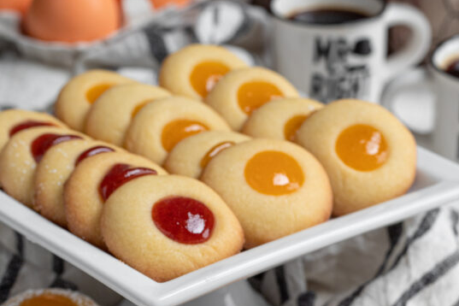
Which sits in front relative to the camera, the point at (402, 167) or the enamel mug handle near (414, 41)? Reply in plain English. Closer: the point at (402, 167)
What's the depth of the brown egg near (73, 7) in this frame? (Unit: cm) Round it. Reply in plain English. It's about 71 centimeters away.
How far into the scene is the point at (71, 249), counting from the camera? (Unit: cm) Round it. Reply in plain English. The camera is 50 centimeters from the point at (71, 249).
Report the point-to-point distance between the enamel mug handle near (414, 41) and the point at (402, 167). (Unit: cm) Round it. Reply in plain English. About 20 centimeters apart.
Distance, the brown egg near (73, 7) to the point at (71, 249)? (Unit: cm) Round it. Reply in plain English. Around 24 centimeters.
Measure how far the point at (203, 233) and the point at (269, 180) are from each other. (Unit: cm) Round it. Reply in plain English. About 3 centimeters apart.
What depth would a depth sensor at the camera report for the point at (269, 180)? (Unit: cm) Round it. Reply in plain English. 52 centimeters.
